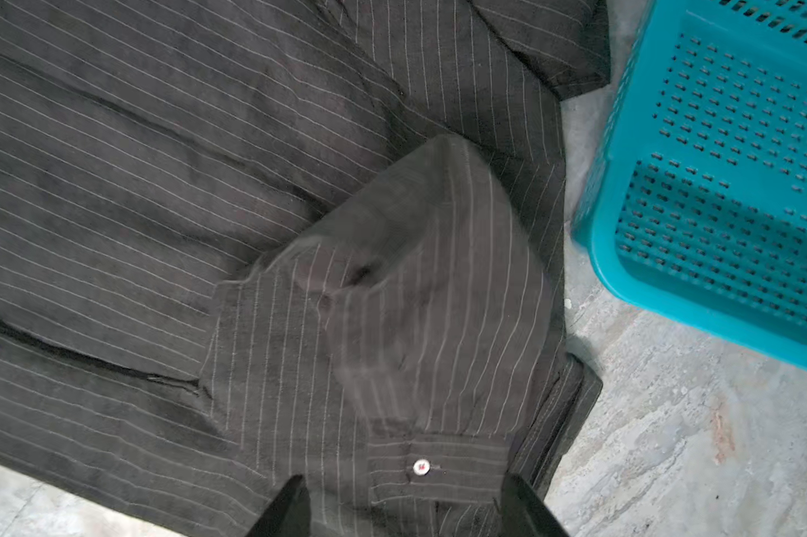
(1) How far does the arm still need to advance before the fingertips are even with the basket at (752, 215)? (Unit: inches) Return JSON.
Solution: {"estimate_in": 9.0}
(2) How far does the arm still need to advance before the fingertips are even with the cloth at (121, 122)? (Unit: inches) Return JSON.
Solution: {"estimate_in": 9.1}
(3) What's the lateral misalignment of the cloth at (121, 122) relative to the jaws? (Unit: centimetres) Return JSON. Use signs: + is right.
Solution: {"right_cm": -19.5}
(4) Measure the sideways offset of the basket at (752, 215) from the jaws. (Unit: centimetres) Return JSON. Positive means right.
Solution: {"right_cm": 28.8}
